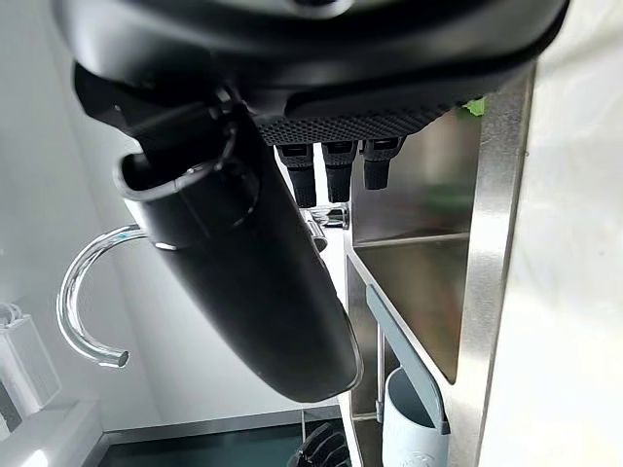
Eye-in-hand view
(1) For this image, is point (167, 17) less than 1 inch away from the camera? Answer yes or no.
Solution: No.
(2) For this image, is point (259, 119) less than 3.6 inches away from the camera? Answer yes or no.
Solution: Yes.
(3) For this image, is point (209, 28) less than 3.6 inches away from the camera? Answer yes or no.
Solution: Yes.
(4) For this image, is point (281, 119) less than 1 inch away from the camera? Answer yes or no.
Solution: No.
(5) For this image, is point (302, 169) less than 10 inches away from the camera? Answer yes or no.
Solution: Yes.
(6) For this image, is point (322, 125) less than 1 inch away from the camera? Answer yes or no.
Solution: No.
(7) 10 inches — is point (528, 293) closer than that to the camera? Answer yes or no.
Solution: Yes.
